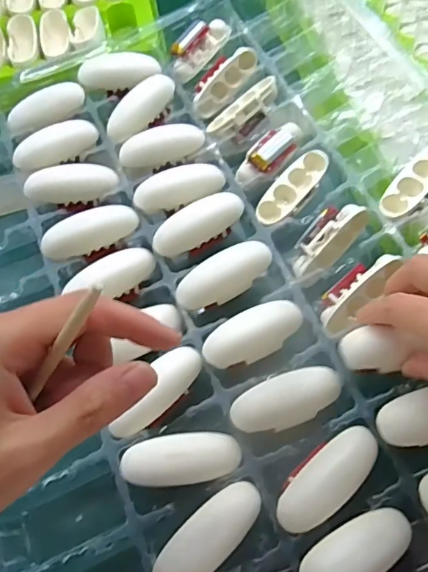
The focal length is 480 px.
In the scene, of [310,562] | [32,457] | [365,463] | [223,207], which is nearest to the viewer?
[32,457]

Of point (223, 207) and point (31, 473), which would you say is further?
point (223, 207)

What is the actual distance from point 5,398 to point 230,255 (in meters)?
0.182

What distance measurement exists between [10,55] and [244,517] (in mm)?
432

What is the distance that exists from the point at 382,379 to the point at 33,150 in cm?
29.9

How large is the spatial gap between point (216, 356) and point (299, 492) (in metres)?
0.089

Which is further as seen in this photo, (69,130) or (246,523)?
(69,130)

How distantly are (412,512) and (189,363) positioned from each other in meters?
0.148

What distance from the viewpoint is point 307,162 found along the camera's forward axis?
0.350 m

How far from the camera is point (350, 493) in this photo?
0.838 feet

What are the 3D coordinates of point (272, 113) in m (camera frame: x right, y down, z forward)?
(0.047, -0.133, 0.374)

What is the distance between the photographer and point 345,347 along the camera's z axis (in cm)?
27.1

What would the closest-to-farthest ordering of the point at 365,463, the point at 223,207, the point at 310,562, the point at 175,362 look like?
the point at 310,562, the point at 365,463, the point at 175,362, the point at 223,207

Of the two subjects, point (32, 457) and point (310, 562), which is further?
point (310, 562)

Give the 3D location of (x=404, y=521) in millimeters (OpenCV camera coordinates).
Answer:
(100, 123, 248)

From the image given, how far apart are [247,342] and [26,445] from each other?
0.161 metres

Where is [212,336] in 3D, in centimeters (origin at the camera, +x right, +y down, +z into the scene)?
(0.0, 3.1, 29.6)

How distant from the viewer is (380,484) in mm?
251

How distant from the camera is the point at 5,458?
0.514ft

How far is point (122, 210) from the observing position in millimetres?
344

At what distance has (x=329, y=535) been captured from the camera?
240mm

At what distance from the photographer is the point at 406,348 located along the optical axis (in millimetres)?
260

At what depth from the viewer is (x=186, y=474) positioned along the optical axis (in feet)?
0.876
